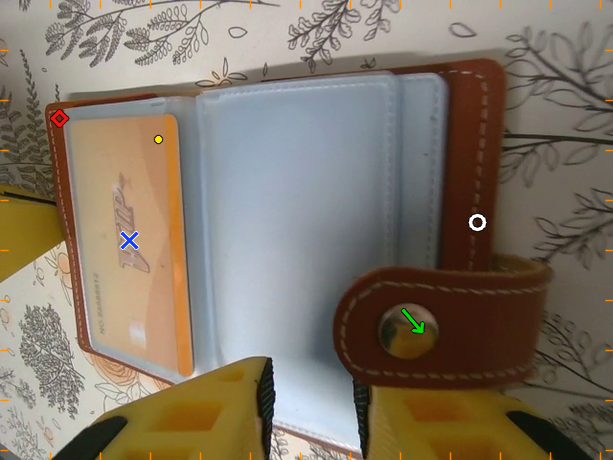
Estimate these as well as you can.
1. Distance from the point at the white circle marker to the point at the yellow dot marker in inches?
3.6 inches
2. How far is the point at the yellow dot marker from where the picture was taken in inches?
4.4 inches
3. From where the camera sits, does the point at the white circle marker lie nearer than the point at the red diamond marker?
yep
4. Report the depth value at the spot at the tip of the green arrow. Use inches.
2.4 inches
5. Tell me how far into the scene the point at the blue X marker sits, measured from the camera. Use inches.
5.0 inches
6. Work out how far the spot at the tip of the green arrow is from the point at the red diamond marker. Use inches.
5.7 inches
